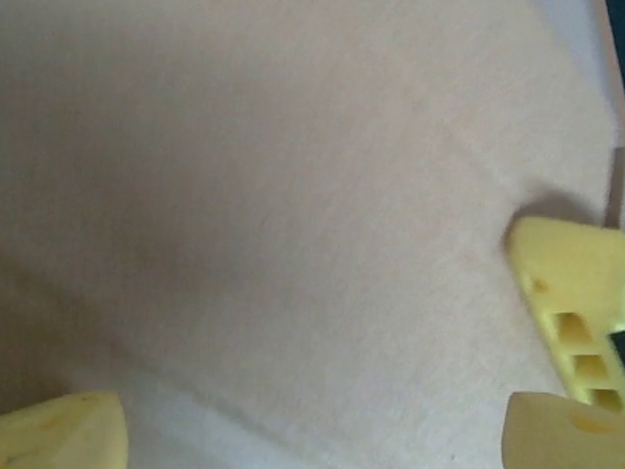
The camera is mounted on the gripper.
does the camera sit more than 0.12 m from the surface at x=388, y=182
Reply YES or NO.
YES.
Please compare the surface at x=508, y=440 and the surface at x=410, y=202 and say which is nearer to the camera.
The surface at x=508, y=440.
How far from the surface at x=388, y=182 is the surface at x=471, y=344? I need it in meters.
About 0.051 m.
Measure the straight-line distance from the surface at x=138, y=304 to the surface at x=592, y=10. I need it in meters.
About 0.718 m.
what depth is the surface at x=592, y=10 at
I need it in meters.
About 0.673 m.
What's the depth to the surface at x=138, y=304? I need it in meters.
About 0.096 m.
